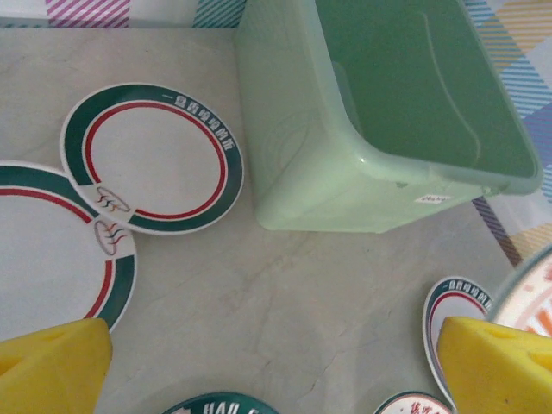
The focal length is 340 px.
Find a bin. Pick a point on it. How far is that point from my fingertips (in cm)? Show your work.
Where the fingertips would meet: at (273, 336), depth ~ 9.3 cm
Bin: at (388, 113), depth ~ 45.8 cm
Ahead = object depth - fingertip depth = 45.8 - 9.3 = 36.5 cm
Right of the fingertips ~ 15.9 cm
Down from the fingertips ~ -16.4 cm
Straight-line distance = sqrt(ahead**2 + right**2 + down**2) = sqrt(36.5**2 + 15.9**2 + (-16.4)**2) = 43.1 cm
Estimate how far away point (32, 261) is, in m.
0.28
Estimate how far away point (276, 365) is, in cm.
33.3
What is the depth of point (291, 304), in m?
0.36
